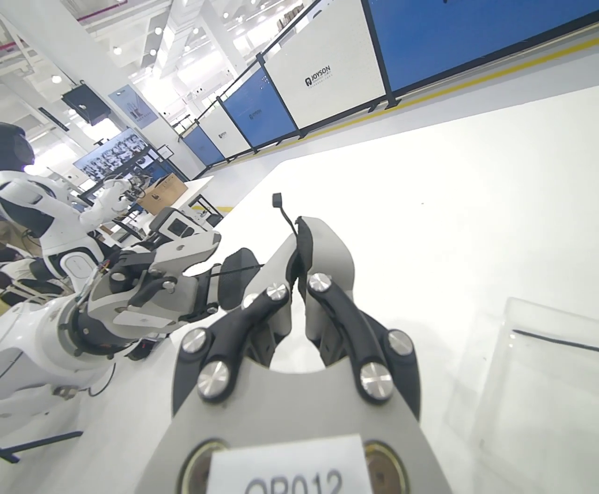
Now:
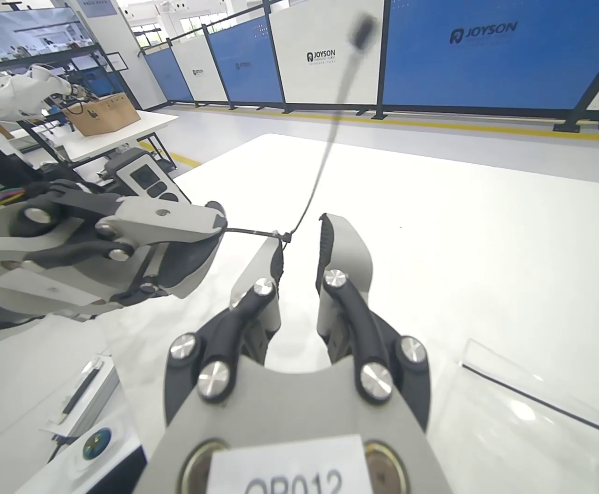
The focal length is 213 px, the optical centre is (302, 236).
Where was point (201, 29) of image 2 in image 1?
[216, 100]
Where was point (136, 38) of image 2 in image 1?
[175, 129]
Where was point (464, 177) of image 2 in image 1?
[483, 129]
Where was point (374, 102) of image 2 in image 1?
[383, 93]
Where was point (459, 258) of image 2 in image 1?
[492, 214]
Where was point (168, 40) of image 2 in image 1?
[196, 120]
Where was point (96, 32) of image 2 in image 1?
[148, 136]
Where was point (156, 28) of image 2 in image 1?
[186, 115]
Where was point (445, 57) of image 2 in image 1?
[443, 19]
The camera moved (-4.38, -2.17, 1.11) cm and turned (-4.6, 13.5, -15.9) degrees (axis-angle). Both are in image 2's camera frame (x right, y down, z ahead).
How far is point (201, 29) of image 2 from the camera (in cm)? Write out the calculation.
Same point in image 1: (216, 100)
Lens distortion: small
With the camera's turn undone = (216, 100) rotated by (4.6, -13.5, 15.9) degrees = (196, 27)
Shift in x = 196 - 201 = -5 px, too small to triangulate
Depth ≈ 268.7 cm
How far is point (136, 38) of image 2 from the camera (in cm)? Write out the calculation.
Same point in image 1: (175, 129)
Lens distortion: small
With the camera's turn undone = (175, 129) rotated by (4.6, -13.5, 15.9) degrees = (133, 37)
Shift in x = 133 - 136 = -3 px, too small to triangulate
Depth ≈ 339.8 cm
